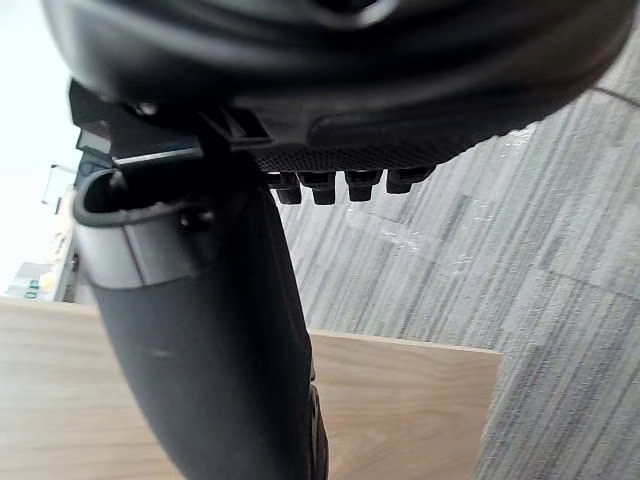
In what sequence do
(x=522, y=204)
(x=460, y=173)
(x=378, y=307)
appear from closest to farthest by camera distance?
1. (x=522, y=204)
2. (x=460, y=173)
3. (x=378, y=307)

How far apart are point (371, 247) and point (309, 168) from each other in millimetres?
894

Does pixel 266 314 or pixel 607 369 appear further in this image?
pixel 607 369

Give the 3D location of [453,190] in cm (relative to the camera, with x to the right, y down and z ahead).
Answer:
(33.3, -14.3, 79.6)

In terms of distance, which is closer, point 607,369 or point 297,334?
point 297,334

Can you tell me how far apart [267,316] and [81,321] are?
16.8 centimetres

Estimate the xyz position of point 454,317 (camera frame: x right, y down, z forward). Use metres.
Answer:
(0.297, 0.169, 0.706)

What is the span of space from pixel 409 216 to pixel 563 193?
36.1 cm

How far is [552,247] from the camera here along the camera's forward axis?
1.961 feet

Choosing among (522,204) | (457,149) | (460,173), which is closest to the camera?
(457,149)

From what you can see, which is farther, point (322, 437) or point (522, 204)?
point (522, 204)

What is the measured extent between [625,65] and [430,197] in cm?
45.7

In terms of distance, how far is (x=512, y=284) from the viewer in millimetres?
634

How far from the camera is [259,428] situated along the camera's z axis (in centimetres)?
6.6

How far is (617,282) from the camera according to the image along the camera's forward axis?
51.5 cm

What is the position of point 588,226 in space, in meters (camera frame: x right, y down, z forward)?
(0.488, -0.034, 0.564)

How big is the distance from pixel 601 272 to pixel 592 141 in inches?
10.33

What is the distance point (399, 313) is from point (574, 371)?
14.89 inches

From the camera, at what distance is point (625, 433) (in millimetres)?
457

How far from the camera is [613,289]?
51.6 centimetres

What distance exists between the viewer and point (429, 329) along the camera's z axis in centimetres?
74.4

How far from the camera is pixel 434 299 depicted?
756 millimetres

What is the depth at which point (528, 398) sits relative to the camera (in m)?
0.56
